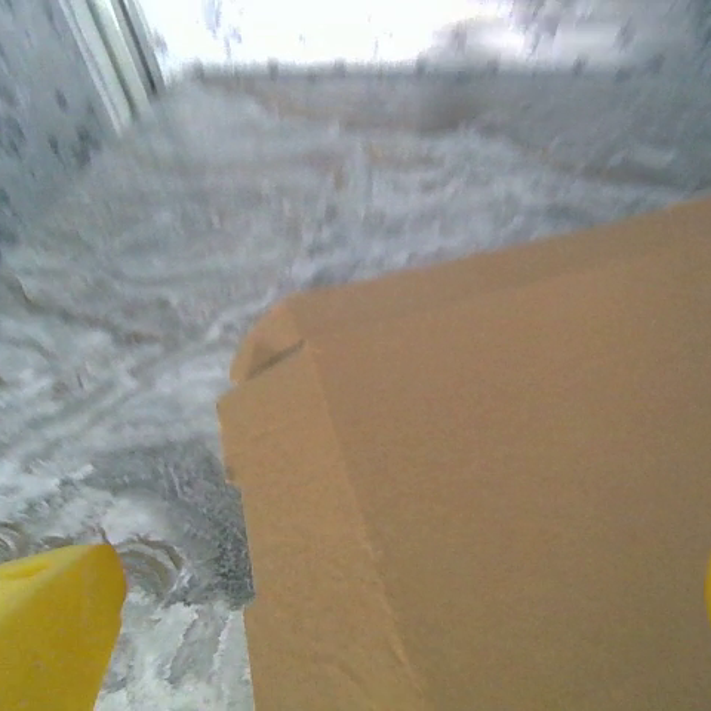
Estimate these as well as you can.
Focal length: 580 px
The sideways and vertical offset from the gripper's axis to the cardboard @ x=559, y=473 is 4.4 cm to the right and 3.4 cm down.
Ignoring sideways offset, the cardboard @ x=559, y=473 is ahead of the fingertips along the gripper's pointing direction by 7.3 cm.
